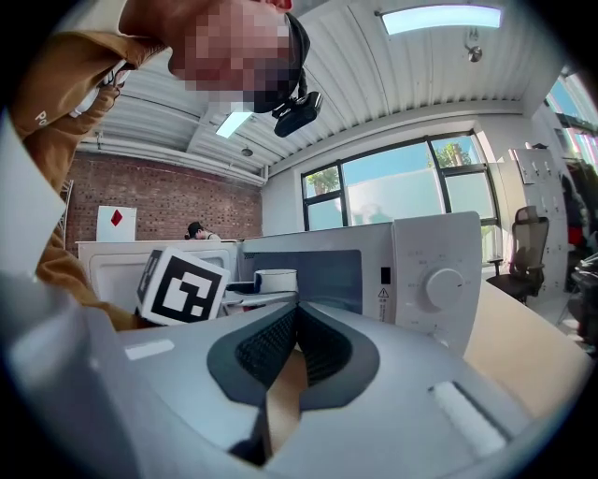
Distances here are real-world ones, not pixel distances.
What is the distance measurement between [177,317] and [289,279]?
0.154 metres

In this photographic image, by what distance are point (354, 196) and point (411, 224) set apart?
2.692 m

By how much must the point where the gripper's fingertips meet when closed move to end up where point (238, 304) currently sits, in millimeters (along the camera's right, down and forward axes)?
(-63, 25, 39)

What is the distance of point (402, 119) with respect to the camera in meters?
1.539

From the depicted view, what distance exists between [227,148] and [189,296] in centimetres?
323.2

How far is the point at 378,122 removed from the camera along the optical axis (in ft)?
5.824

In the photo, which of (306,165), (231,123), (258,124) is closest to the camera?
(231,123)

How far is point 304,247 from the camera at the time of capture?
0.809ft

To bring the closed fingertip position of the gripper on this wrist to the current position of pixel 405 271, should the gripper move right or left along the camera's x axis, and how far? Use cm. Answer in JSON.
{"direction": "right", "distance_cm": 12.1}

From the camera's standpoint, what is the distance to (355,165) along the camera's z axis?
2.499 meters

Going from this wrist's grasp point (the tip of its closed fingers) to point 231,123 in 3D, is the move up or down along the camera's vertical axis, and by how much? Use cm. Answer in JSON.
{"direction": "up", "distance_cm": 151.7}

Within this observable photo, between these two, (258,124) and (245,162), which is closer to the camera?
(258,124)

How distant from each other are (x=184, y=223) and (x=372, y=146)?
3752 mm

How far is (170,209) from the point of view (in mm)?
2023

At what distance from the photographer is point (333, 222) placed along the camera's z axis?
2.842 metres

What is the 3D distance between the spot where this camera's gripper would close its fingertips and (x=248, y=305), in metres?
0.075

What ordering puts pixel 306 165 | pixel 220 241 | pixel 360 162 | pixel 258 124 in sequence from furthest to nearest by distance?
pixel 306 165, pixel 360 162, pixel 258 124, pixel 220 241

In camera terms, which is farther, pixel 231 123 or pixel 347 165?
pixel 347 165

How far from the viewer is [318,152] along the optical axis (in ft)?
8.382

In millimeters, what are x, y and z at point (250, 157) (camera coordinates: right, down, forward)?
(-1121, -1791, 2884)

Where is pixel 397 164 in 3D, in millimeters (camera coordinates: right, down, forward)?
(1694, -1254, 2017)

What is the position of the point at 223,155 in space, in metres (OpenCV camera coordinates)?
(-1.648, -1.740, 2.597)

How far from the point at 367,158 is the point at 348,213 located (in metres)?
1.141

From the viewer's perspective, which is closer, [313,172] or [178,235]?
[178,235]

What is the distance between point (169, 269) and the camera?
9.9 cm

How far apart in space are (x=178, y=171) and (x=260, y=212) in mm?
2107

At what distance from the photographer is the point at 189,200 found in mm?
2297
